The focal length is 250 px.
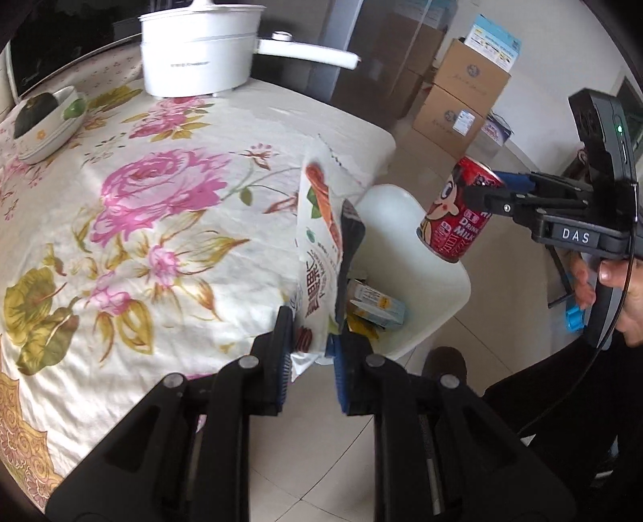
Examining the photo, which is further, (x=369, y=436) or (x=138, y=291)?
(x=369, y=436)

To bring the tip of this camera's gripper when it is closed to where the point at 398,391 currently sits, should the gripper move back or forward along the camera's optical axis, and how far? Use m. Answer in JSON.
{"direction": "back", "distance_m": 0.071}

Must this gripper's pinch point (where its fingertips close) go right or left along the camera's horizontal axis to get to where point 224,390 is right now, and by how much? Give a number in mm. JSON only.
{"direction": "left", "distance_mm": 24}

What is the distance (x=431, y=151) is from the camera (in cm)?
104.6

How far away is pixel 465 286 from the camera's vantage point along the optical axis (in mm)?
311

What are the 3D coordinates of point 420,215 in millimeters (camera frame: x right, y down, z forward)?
(177, -61, 366)

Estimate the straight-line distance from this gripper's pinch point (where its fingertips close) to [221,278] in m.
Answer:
0.090

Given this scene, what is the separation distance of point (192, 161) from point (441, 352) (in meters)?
0.618

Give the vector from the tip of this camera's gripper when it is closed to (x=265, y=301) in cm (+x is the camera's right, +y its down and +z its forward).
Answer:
(-3.4, 0.2, 5.4)

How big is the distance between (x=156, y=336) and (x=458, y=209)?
25.2cm

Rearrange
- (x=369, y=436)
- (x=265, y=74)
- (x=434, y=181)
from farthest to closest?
(x=434, y=181)
(x=265, y=74)
(x=369, y=436)

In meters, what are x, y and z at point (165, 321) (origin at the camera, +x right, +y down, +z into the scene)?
(-0.112, 0.053, 0.162)

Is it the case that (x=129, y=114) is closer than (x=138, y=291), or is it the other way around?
(x=138, y=291)

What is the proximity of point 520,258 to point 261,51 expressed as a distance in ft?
4.022

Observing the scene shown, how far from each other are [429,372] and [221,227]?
21.01 inches

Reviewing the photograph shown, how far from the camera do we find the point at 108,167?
22.1 cm

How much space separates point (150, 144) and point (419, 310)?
50.4 cm

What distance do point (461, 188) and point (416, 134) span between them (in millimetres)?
1185

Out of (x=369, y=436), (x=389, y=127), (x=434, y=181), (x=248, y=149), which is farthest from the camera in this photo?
(x=389, y=127)

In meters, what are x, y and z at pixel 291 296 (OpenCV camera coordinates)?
(-0.015, 0.034, 0.192)

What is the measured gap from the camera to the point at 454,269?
331 mm

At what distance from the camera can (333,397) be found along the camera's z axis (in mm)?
429

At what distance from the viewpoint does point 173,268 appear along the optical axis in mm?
183

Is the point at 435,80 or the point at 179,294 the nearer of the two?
the point at 179,294

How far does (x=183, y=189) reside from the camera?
22.6 cm

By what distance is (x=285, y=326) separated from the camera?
9.8 centimetres

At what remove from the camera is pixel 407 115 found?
1173 millimetres
